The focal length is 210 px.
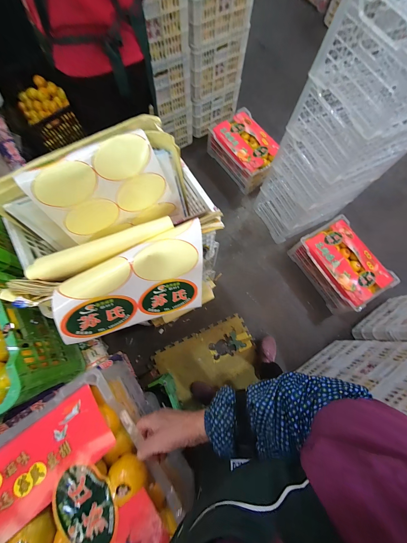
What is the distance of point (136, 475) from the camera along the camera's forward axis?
364 millimetres

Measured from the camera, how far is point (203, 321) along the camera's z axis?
135.6 cm

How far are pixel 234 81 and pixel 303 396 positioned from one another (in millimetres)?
2062

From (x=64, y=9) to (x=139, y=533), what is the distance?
131.2cm

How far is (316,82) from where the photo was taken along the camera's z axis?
821mm

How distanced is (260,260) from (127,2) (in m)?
1.312

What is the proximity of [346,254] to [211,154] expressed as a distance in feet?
4.141

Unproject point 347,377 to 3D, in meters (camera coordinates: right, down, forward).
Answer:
(0.630, 0.465, 0.934)

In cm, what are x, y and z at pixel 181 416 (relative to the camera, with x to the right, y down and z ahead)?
(-3.8, 25.7, 37.8)

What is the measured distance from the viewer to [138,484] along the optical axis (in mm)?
355

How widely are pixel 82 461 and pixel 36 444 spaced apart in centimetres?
9.0

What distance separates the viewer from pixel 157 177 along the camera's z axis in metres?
0.567

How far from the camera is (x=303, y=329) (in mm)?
1382

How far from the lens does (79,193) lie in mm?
525

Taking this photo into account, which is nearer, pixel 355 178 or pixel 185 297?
pixel 185 297

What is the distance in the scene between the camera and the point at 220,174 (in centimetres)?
173.5

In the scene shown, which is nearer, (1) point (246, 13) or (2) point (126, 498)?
(2) point (126, 498)

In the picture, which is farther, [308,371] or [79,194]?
[308,371]

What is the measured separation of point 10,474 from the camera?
1.146ft

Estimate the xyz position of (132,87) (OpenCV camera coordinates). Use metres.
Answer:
(-0.301, -0.783, 0.905)

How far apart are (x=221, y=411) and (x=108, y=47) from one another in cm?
111.2

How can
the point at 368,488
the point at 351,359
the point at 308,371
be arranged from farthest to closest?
1. the point at 308,371
2. the point at 351,359
3. the point at 368,488

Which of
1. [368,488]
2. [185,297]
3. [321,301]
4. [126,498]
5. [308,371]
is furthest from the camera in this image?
[321,301]
